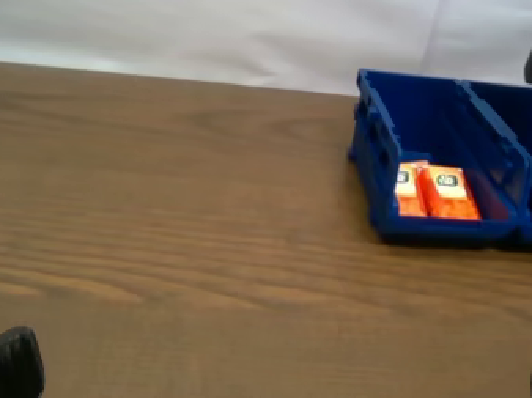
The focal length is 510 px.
### How far forward, along the gripper's axis, is the orange boxes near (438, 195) from the tips of the jaws? Reply in plain English.
The fingertips would come level with the orange boxes after a forward move of 11.3 inches.

### side-to-side offset of the orange boxes from fingertips
Reply in plain English.
In the left-right direction, the orange boxes are displaced from the claw by 4.2 inches right.

